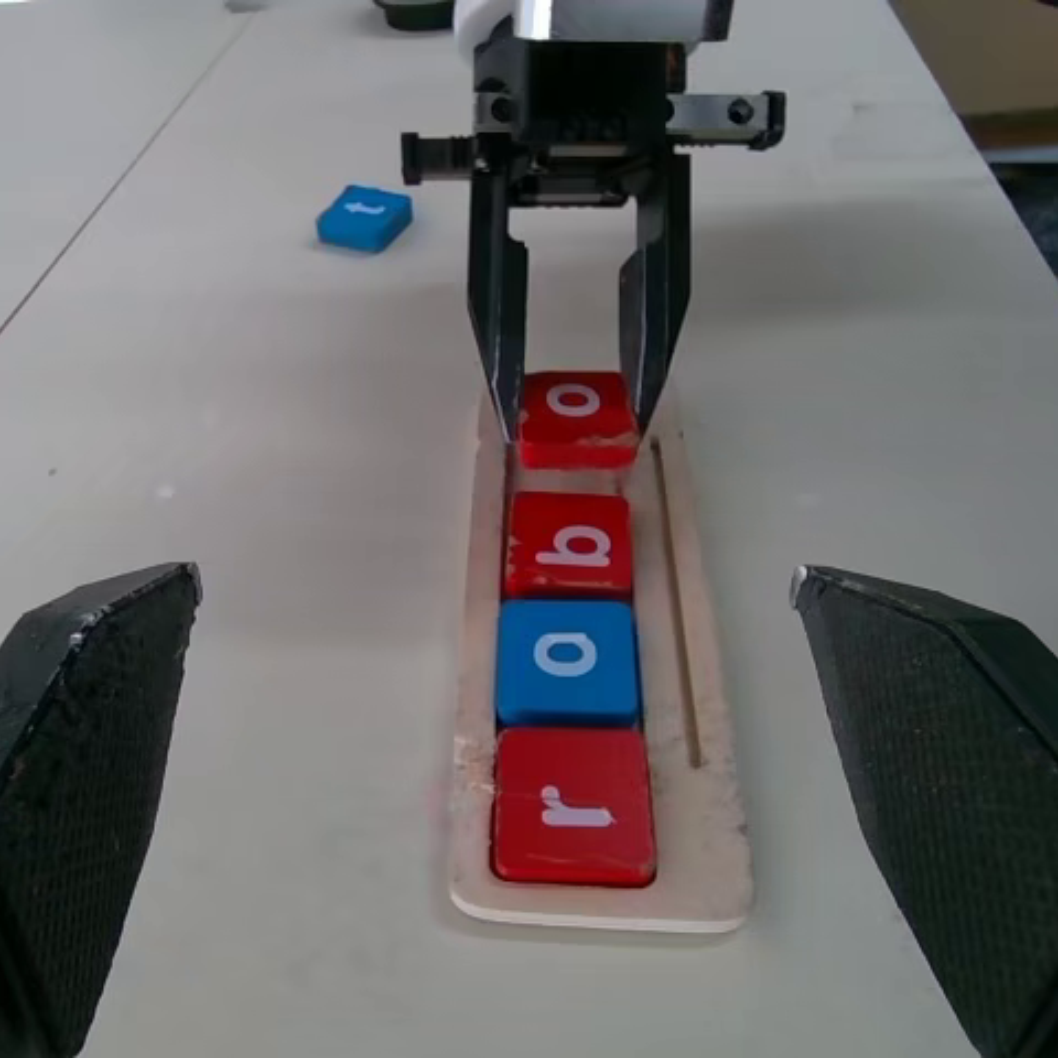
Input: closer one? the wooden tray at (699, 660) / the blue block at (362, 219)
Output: wooden tray
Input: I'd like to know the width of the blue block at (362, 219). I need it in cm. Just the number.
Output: 3.4
